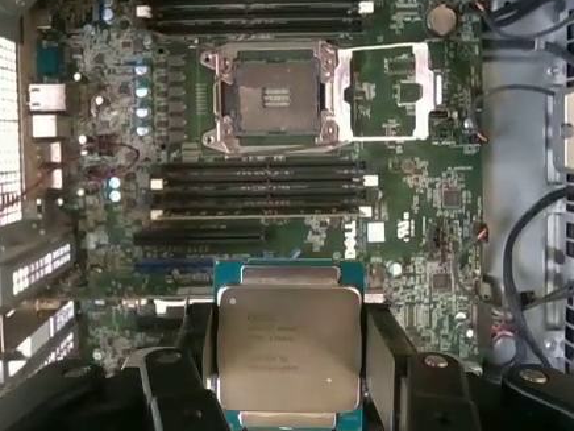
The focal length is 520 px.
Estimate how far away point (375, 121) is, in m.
0.360
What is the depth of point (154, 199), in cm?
34.9
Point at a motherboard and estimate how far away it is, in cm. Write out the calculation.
Pixel: (271, 111)
Edges: (69, 168), (481, 159)
Size in pixels = sqrt((481 - 69)^2 + (168 - 159)^2) = 412 px
Actual size: about 28.5 cm
Depth = focal length * actual size / size in pixels = 520 * 28.5 / 412 = 36.0 cm
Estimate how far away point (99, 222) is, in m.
0.364
